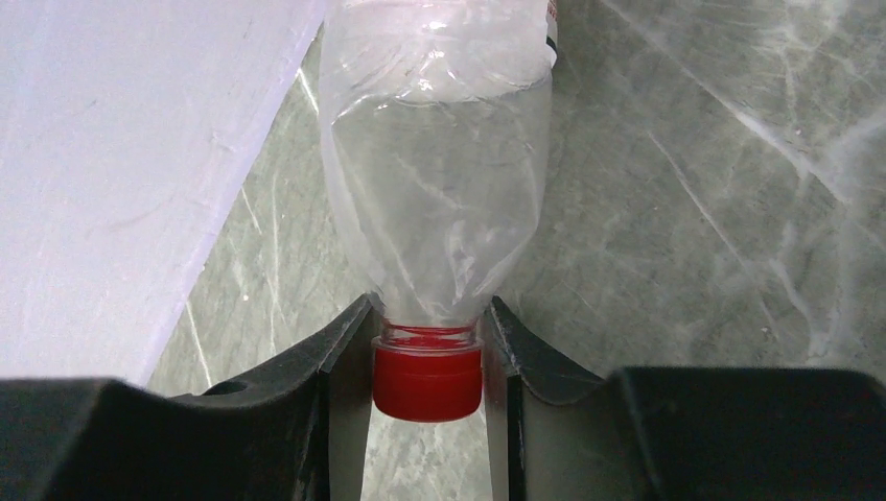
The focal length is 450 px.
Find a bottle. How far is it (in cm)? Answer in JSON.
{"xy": [435, 65], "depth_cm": 12.0}
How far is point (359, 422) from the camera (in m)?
0.115
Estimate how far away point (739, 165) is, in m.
0.117
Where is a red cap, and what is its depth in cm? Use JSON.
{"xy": [425, 381], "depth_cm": 11.6}
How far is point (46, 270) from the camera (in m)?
0.210
